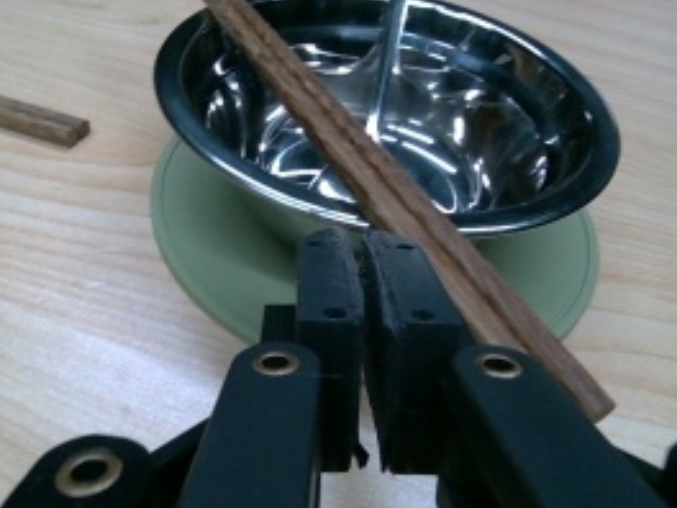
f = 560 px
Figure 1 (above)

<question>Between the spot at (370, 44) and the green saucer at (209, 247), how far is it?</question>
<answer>They're about 10.6cm apart.</answer>
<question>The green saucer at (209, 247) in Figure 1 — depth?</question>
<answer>The depth is 17.7cm.</answer>
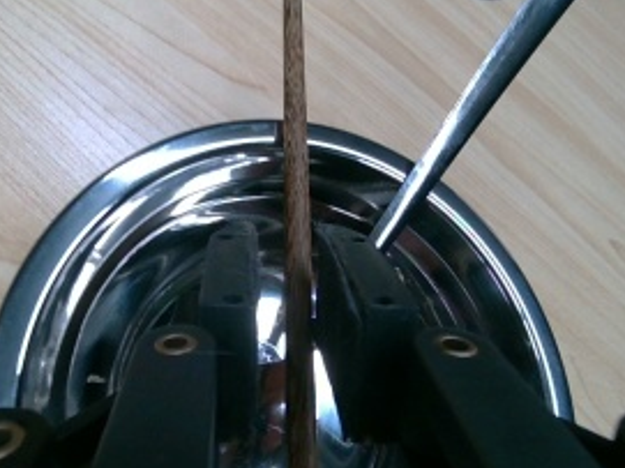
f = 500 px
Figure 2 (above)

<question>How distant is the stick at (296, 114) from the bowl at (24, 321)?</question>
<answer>That's roughly 7.5cm.</answer>
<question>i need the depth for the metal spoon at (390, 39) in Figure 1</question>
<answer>Its depth is about 21.0cm.</answer>
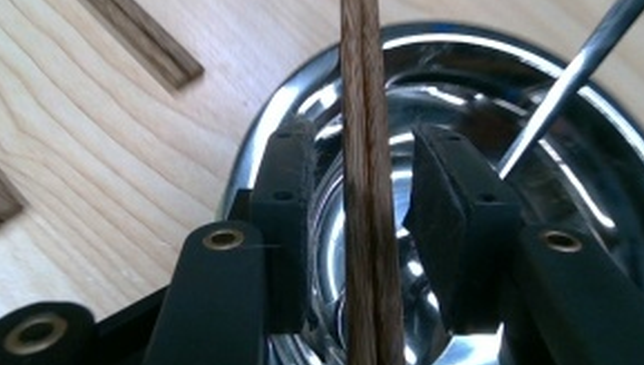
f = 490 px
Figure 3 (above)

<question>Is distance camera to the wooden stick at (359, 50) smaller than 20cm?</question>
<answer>Yes</answer>
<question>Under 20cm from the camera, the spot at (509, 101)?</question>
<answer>Yes</answer>
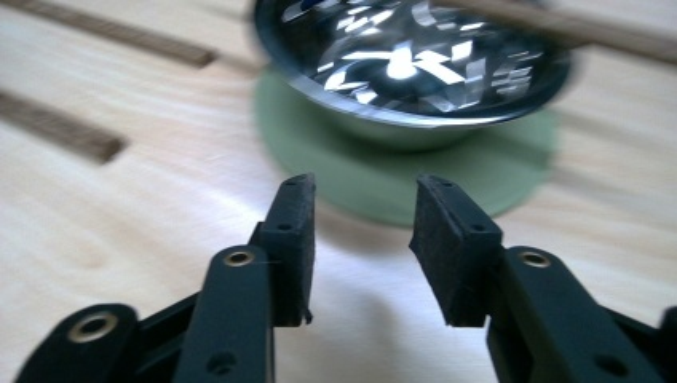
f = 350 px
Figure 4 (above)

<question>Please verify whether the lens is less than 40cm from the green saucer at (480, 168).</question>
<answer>Yes</answer>
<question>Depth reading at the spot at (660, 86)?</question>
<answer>Depth: 21.1cm.</answer>
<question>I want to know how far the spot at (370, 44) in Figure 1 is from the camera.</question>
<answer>Maybe 22.0cm.</answer>
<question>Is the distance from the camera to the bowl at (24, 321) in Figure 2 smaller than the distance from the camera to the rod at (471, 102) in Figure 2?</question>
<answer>Yes</answer>
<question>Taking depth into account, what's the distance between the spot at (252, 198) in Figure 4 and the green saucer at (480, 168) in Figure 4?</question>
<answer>That's roughly 10.4cm.</answer>
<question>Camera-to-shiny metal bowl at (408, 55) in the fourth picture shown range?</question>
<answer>Somewhere near 17.8cm.</answer>
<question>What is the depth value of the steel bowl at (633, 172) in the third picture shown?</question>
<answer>Around 15.0cm.</answer>
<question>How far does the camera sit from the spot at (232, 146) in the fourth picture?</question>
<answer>16.9cm.</answer>
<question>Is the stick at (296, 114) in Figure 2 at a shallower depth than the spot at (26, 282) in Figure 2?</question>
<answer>No</answer>
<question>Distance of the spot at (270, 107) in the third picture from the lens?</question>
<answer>About 13.0cm.</answer>
